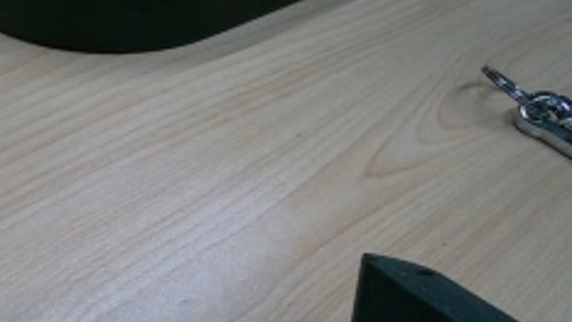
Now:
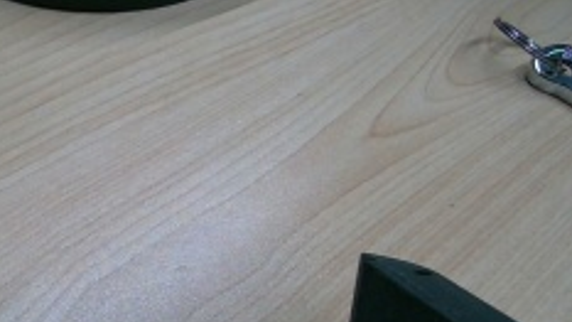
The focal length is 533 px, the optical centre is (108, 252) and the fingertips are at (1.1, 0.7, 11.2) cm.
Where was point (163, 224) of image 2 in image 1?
[168, 259]
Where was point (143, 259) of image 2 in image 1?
[150, 292]
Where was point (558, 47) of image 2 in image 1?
[543, 94]
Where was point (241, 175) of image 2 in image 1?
[244, 212]
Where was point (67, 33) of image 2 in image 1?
[78, 73]
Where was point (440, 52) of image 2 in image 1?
[432, 97]
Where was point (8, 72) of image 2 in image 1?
[22, 110]
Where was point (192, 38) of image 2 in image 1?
[197, 79]
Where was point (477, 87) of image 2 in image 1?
[467, 130]
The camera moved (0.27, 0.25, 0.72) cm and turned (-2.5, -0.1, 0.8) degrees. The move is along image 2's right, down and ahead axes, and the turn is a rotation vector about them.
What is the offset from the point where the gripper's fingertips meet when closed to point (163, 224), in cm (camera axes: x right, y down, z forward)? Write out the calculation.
Same point in image 1: (168, 259)
Lens distortion: small, but the point shifts too little to triangulate reliably
Depth by eye ~ 14.6 cm
Right of the camera = (x - centre x) * depth / focal length = (163 - 108) * 14.6 / 533 = 1.5 cm
Down from the camera = (y - centre y) * depth / focal length = (224 - 252) * 14.6 / 533 = -0.8 cm
From the fingertips = (right, down, depth) - fingertips = (1.5, -0.8, 14.6) - (1.1, 0.7, 11.2) = (0.4, -1.5, 3.4) cm
If I closed now, would that point be between the fingertips? no
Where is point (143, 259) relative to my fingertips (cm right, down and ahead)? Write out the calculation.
Same point in image 1: (150, 292)
Lens distortion: small
Corrected for the turn = (150, 292) rotated by (2.5, 0.1, -0.8) degrees = (151, 268)
Shift in y = 268 - 259 = 9 px, too small to triangulate
Depth by eye ~ 14.0 cm
Right of the camera = (x - centre x) * depth / focal length = (143 - 108) * 14.0 / 533 = 0.9 cm
Down from the camera = (y - centre y) * depth / focal length = (259 - 252) * 14.0 / 533 = 0.2 cm
From the fingertips = (right, down, depth) - fingertips = (0.9, 0.2, 14.0) - (1.1, 0.7, 11.2) = (-0.2, -0.5, 2.8) cm
If I closed now, would that point be between the fingertips? no
